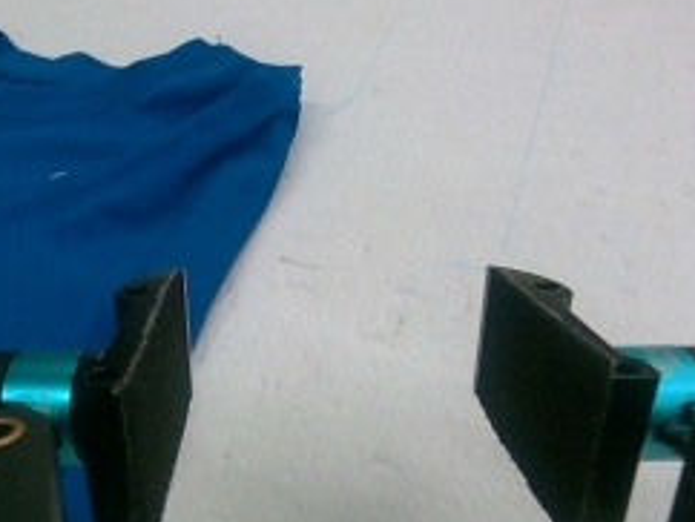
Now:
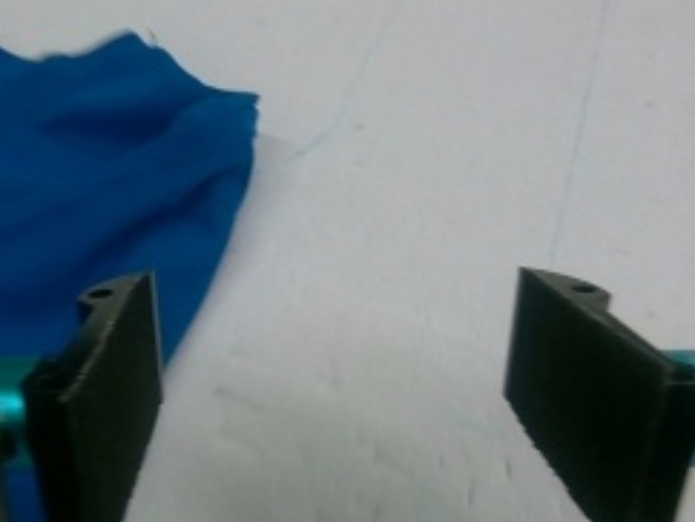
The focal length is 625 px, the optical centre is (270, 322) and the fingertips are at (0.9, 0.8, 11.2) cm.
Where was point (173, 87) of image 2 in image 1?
[234, 67]
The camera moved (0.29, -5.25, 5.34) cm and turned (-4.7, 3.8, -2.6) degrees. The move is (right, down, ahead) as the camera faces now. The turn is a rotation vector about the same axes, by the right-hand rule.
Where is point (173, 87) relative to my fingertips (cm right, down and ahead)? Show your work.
In image 1: (234, 67)
Lens distortion: small
With the camera's turn undone = (234, 67) rotated by (4.7, -3.8, 2.6) degrees = (203, 1)
Disparity in y = 1 - 87 = -86 px
Pixels from centre = 1 - 322 = -321 px
Depth = (focal length * move down - pixels from centre * move ahead) / disparity = (625 * (-5.25) - (-321) * 5.34) / (-86) = (-3281.25 - (-1714.14)) / (-86) = -1567.11 / (-86) = 18.2 cm
Right of the camera = (x - centre x) * depth / focal length = (173 - 270) * 18.2 / 625 = -2.8 cm
Down from the camera = (y - centre y) * depth / focal length = (87 - 322) * 18.2 / 625 = -6.8 cm
Offset = (right, down, depth) - fingertips = (-2.8, -6.8, 18.2) - (0.9, 0.8, 11.2) = (-3.7, -7.6, 7.0) cm
Is that point where the fingertips would close? no
